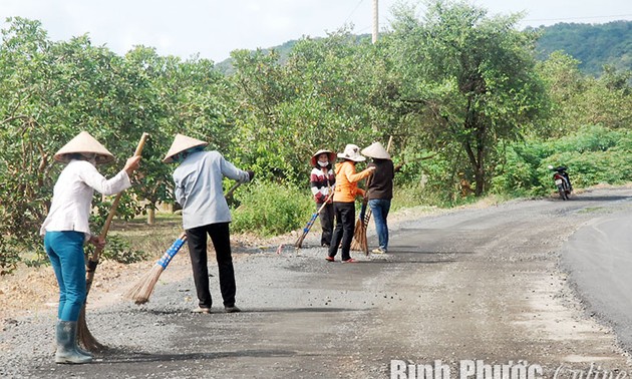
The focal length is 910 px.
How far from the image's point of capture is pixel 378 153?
14.8 meters

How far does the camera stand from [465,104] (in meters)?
31.7

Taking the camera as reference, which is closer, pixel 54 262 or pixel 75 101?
pixel 54 262

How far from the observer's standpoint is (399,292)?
10938 millimetres

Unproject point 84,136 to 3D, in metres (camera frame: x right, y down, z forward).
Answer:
(-1.95, -0.44, 7.72)

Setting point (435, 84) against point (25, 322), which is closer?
point (25, 322)

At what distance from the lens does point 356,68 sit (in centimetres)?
3209

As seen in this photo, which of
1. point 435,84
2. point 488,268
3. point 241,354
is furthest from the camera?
point 435,84

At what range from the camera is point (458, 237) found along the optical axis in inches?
727

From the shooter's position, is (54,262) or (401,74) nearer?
(54,262)

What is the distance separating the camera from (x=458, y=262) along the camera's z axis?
559 inches

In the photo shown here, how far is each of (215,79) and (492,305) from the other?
3542cm

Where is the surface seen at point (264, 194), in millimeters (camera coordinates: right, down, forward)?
(-1250, 109, 22109)

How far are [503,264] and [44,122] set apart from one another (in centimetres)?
737

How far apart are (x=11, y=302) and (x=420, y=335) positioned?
5.17m

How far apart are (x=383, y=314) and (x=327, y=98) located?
2032cm

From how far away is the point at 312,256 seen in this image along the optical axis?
15148 mm

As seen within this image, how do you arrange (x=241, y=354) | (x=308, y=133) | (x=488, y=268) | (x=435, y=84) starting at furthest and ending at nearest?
(x=435, y=84) > (x=308, y=133) > (x=488, y=268) > (x=241, y=354)

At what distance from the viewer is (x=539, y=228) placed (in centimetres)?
2041

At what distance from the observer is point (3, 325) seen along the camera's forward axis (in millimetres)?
9008

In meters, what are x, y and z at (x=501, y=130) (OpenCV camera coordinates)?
(6.49, -2.06, 32.06)

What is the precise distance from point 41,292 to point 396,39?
22.7 metres

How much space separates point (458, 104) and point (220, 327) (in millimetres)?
24054
